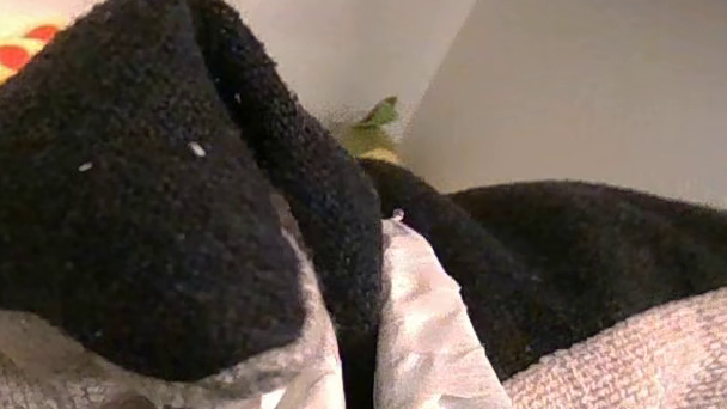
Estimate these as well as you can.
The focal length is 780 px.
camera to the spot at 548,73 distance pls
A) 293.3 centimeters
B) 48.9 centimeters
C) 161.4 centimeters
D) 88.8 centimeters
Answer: D
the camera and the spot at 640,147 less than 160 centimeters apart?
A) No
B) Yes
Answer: B
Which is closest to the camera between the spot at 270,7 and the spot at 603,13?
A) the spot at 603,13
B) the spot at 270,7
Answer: B
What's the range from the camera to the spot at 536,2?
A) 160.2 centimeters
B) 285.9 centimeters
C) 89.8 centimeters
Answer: C
